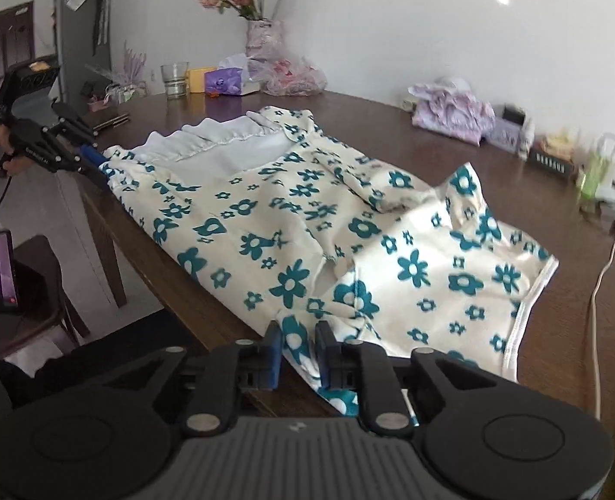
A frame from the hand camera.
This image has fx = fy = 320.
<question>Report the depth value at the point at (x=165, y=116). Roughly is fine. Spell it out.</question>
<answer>six hundred fifty-nine millimetres</answer>
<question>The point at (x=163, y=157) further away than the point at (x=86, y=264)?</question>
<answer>no</answer>
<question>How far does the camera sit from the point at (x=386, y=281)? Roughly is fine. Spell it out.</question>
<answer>two hundred twenty-four millimetres</answer>
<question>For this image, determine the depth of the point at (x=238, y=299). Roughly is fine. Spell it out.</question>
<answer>two hundred three millimetres</answer>
